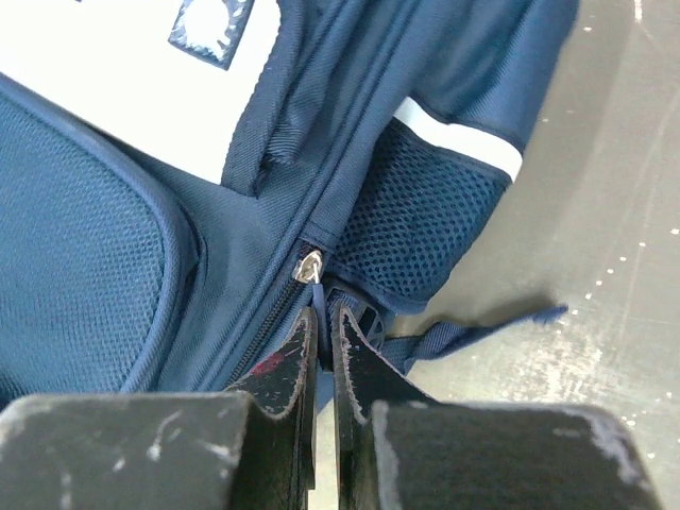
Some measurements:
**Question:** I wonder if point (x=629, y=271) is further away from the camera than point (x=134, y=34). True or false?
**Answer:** True.

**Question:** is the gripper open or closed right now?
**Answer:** it's closed, with the finger tips pinched together on a thin blue pull tab.

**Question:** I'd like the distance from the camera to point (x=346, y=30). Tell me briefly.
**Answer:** Close to 134 millimetres.

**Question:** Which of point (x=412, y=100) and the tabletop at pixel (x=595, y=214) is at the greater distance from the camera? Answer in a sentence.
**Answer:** I think the tabletop at pixel (x=595, y=214).

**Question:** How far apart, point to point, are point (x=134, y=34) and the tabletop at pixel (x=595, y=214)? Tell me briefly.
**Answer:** About 227 millimetres apart.

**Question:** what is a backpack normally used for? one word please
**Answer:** carrying

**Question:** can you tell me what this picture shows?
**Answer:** a dark two-finger gripper is holding the zipper pull of a navy blue bag with mesh pockets and white trim, lying on a scuffed grey surface.

